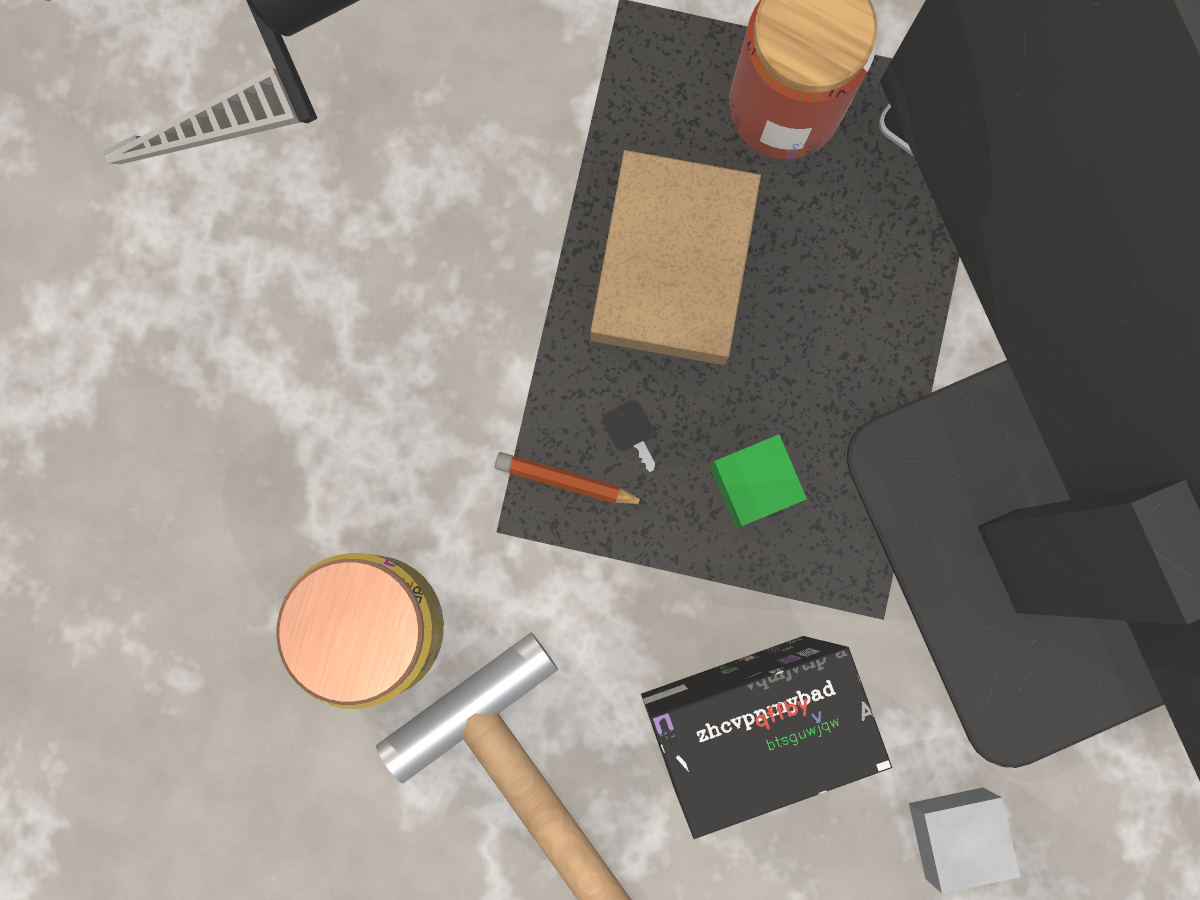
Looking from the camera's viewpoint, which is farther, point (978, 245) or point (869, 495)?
point (869, 495)

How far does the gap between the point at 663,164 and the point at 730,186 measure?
41 millimetres

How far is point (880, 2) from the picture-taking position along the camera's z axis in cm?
97.6

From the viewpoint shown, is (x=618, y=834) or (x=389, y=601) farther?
(x=618, y=834)

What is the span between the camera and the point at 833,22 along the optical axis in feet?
2.72

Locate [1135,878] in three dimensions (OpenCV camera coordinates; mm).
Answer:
(311, 249, 933)

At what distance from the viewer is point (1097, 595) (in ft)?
2.52

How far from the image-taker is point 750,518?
0.91 meters

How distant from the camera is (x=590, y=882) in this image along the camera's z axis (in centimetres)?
90.6

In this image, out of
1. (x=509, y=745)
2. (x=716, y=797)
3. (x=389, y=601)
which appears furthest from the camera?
(x=509, y=745)

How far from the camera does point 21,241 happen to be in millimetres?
961

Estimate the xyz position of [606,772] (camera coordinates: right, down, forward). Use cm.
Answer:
(0.4, 18.8, 93.6)

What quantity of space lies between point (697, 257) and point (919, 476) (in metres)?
0.18

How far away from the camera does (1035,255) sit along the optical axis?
2.417ft

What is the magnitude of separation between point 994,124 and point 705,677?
0.34 metres

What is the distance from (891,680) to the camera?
94.1cm

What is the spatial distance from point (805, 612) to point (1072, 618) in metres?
0.15

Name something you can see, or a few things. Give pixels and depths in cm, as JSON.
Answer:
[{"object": "key", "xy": [630, 430], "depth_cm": 95.0}, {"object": "jar", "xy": [359, 629], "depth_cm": 84.8}]
